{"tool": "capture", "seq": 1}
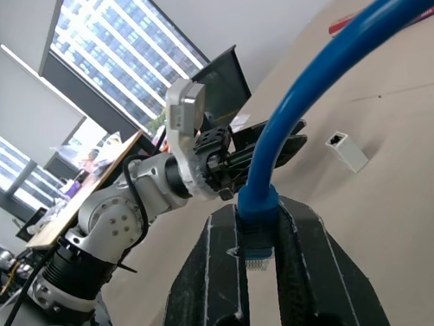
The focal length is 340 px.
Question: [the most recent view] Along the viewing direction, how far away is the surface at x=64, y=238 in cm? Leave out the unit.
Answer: 32.7

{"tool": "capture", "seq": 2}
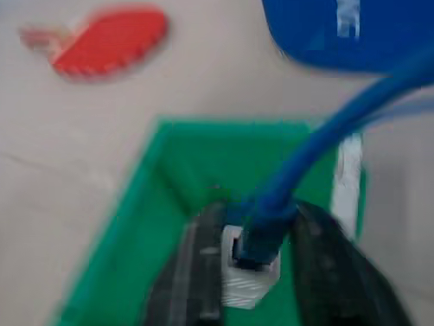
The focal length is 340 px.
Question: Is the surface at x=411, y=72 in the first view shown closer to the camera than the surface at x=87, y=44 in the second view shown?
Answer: yes

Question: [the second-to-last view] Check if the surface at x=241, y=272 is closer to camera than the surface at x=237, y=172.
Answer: yes

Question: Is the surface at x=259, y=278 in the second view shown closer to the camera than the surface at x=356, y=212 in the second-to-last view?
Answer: yes

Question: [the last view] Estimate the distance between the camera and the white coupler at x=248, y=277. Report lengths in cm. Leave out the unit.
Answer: 9.9

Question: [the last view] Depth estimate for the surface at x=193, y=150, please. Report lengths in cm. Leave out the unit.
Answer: 21.8

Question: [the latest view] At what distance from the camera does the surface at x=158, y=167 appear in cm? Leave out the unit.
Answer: 20.6

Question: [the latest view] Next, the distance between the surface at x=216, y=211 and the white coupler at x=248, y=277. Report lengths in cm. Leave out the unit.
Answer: 2.9

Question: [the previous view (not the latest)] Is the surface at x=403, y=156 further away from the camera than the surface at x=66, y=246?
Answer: no

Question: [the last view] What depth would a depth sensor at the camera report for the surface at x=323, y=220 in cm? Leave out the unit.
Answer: 7.9

